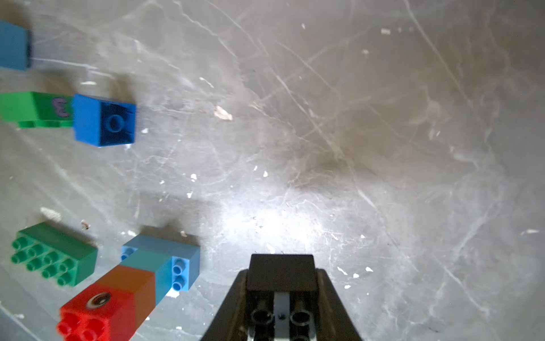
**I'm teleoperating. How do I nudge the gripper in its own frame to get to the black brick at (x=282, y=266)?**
0.1 centimeters right, 1.5 centimeters up, 0.4 centimeters back

